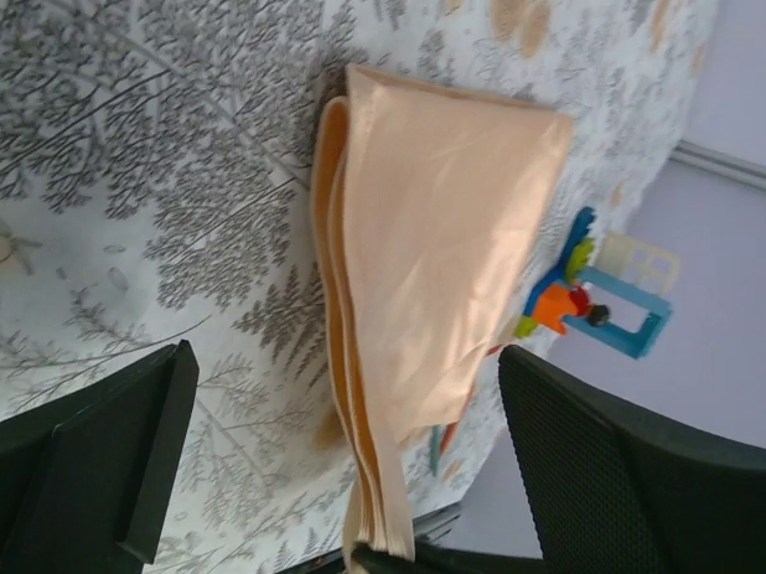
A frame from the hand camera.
Input: Distance from the end of the fingers to the cloth at (68, 120), please. (in inches) Just the number.
Output: 3.4
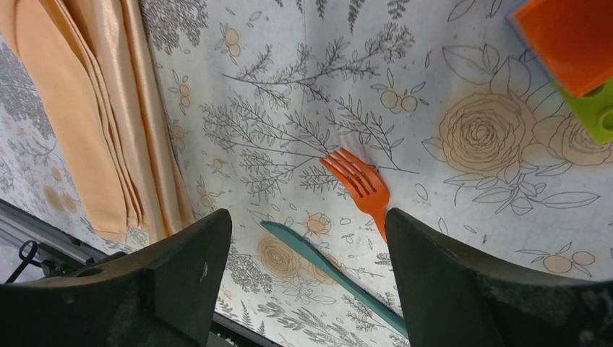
Input: Distance from the end of the fingers to the orange utensil at (363, 182), please. (in inches) Just the number.
Output: 2.0
